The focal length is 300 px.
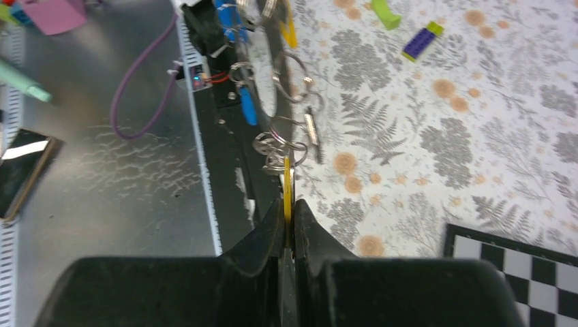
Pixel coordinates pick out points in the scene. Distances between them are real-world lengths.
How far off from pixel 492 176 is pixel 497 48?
0.874 feet

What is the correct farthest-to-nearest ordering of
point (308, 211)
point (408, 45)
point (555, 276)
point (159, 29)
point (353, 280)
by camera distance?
point (159, 29) → point (408, 45) → point (555, 276) → point (308, 211) → point (353, 280)

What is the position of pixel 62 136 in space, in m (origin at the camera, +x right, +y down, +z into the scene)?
(-0.443, -0.059, 0.563)

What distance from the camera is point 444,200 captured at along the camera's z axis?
1.591 feet

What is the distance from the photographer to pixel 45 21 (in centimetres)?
61.8

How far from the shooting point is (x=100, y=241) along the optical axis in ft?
1.632

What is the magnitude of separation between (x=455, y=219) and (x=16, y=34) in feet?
3.187

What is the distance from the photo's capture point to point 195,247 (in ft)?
1.591

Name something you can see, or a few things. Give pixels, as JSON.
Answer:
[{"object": "silver key", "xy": [311, 129]}, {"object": "blue key", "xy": [249, 109]}, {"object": "yellow-headed key", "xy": [287, 180]}]

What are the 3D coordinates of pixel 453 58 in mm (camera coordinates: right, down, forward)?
(313, -211, 566)

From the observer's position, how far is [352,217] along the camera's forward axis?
486mm

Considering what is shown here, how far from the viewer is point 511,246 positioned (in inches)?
17.25

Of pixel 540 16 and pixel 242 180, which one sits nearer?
pixel 242 180

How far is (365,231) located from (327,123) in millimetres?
202

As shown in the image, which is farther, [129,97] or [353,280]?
[129,97]

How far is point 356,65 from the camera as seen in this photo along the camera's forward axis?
1.883ft

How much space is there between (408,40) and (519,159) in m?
0.298

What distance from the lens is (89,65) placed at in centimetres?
61.2
